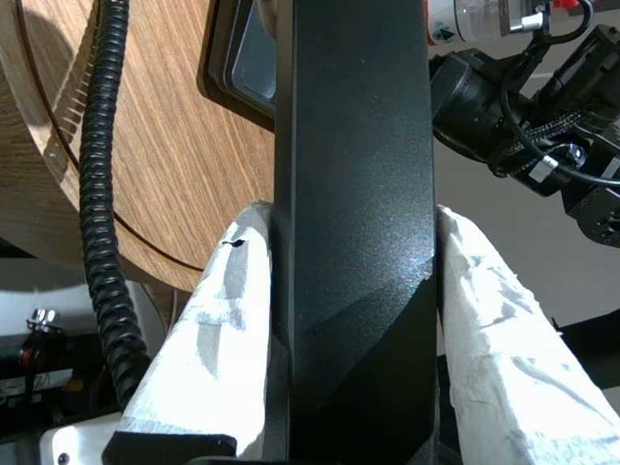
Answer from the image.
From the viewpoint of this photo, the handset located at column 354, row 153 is 106 mm away.
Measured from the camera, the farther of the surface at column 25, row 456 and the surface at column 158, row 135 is the surface at column 25, row 456.
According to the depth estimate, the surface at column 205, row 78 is 370 mm from the camera.
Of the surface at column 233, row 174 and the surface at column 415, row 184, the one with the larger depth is the surface at column 233, row 174.
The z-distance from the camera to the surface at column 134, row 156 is 330 mm.
